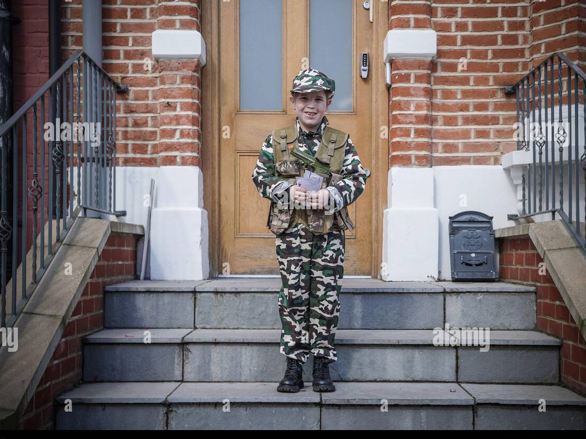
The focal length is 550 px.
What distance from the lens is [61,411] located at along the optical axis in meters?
2.91

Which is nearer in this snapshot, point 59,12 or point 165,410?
point 165,410

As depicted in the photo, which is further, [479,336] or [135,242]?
[135,242]

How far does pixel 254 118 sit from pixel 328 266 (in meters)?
2.02

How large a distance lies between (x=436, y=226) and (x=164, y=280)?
211 centimetres

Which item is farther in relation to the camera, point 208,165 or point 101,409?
point 208,165

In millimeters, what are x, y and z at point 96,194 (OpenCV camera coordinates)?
(-1387, -178, 3934)

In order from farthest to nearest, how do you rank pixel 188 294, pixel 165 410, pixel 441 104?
pixel 441 104 → pixel 188 294 → pixel 165 410

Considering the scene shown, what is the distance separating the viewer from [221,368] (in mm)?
3245

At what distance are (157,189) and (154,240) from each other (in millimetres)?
404

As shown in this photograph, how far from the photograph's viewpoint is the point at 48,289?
311 cm

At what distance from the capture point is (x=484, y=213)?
4.27m

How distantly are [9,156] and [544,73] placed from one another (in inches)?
155

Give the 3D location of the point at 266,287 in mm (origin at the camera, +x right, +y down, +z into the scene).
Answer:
(-174, 450, 3662)

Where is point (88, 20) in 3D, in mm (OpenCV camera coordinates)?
(-1531, -1492, 4202)

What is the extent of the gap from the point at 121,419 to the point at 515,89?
11.9ft

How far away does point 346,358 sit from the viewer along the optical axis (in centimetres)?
324

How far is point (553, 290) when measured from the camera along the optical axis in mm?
3328

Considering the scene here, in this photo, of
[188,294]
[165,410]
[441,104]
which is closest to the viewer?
[165,410]

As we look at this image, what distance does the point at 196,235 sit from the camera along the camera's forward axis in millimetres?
4252

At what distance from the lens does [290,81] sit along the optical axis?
4620 millimetres

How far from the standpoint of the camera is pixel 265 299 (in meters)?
3.61

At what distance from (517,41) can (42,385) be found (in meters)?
4.07
